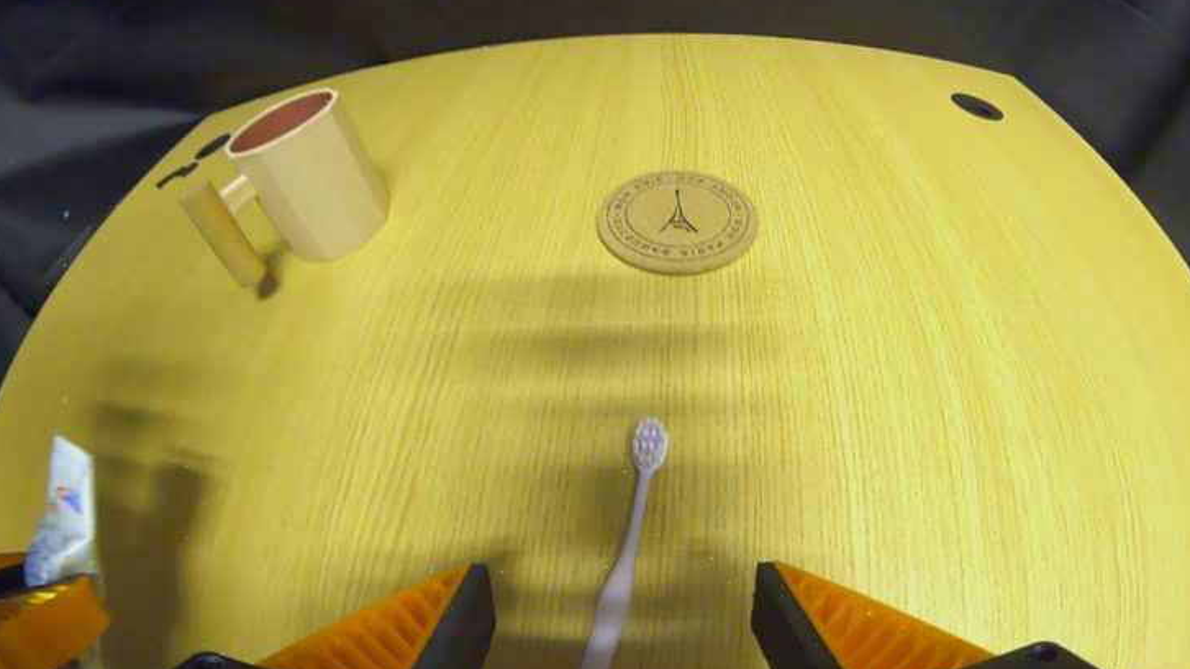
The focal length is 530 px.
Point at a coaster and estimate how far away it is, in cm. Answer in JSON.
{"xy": [679, 213], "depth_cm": 29.0}
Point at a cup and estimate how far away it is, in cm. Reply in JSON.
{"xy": [307, 172], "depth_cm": 25.4}
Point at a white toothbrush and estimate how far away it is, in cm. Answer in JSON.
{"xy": [649, 438], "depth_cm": 21.1}
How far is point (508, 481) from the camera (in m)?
0.208
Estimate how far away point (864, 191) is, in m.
0.294
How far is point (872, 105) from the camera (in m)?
0.362
